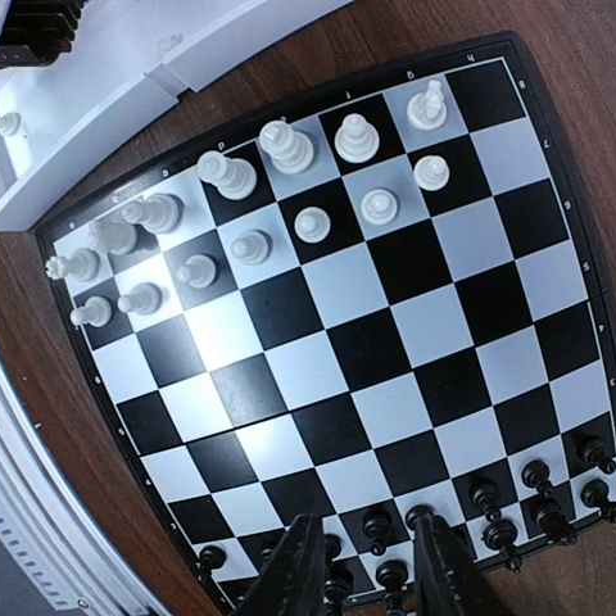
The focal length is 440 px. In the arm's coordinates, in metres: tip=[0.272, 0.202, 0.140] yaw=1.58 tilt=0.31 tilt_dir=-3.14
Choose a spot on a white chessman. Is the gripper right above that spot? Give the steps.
White chessman: at (288, 146)
Spot straight below the gripper: (367, 396)
Error right in the picture ≈ -0.027 m
Error up in the picture ≈ 0.107 m
Picture right, in the arm's axes = (cos(yaw), sin(yaw)) = (cos(1.58), sin(1.58)) = (-0.009, 1.000)
Picture up, in the arm's axes = (-sin(yaw), cos(yaw)) = (-1.000, -0.009)
Move = error right * picture right + error up * picture up = -0.027 * (-0.009, 1.000) + 0.107 * (-1.000, -0.009) = (-0.107, -0.028) m
Target = tip + move = (0.272, 0.202) + (-0.107, -0.028) = (0.165, 0.174) m
Length of the move = sqrt((-0.107)^2 + (-0.028)^2) = 0.111 m
Lined up (within 0.02 m)? 0.111 >= 0.02, so no
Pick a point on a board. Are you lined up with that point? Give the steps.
Board: at (390, 366)
Spot straight below the gripper: (367, 396)
Error right in the picture ≈ 0.011 m
Error up in the picture ≈ 0.015 m
Picture right, in the arm's axes = (cos(yaw), sin(yaw)) = (cos(1.58), sin(1.58)) = (-0.009, 1.000)
Picture up, in the arm's axes = (-sin(yaw), cos(yaw)) = (-1.000, -0.009)
Move = error right * picture right + error up * picture up = 0.011 * (-0.009, 1.000) + 0.015 * (-1.000, -0.009) = (-0.015, 0.011) m
Target = tip + move = (0.272, 0.202) + (-0.015, 0.011) = (0.257, 0.213) m
Length of the move = sqrt((-0.015)^2 + 0.011^2) = 0.019 m
Lined up (within 0.02 m)? 0.019 < 0.02, so yes
